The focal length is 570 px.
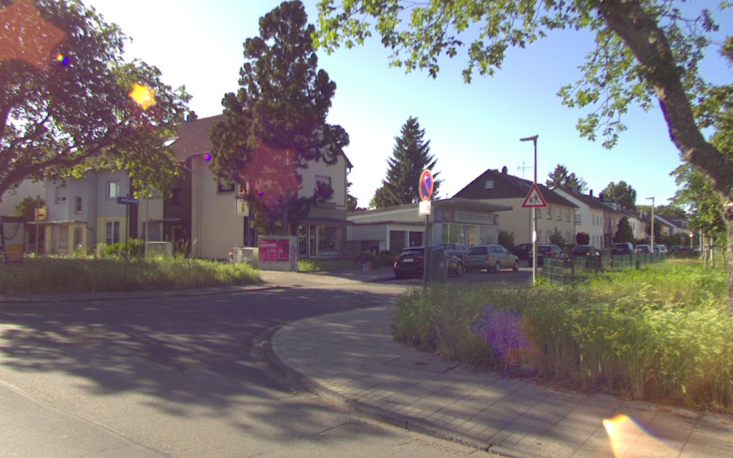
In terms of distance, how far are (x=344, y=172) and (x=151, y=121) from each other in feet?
66.0

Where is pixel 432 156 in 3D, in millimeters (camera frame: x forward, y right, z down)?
(60919, 6807, -7369)

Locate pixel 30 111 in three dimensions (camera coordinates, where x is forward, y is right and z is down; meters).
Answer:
(19.08, -11.81, -4.00)

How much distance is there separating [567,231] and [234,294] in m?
64.3

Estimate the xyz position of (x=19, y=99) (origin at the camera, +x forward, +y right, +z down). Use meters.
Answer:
(18.22, -11.64, -4.22)

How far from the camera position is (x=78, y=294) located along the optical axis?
1538 centimetres

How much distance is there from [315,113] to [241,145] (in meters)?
4.84

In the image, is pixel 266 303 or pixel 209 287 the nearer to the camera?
pixel 266 303

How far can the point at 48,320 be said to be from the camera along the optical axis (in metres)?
10.5

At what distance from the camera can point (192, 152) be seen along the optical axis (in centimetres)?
3508

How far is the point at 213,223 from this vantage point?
33892 millimetres

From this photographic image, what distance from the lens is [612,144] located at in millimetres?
9735

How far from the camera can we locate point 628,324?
6494 millimetres

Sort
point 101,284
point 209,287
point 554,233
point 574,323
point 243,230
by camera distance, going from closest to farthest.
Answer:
point 574,323, point 101,284, point 209,287, point 243,230, point 554,233

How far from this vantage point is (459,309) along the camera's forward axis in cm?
882

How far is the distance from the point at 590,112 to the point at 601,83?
0.47m

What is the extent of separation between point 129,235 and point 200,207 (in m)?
7.59

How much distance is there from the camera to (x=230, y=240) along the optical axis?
33.0m

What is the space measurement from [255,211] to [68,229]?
21509 mm

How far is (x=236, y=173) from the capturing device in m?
27.8

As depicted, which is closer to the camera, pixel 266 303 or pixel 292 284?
pixel 266 303

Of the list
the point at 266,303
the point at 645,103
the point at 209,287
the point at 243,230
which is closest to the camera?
the point at 645,103
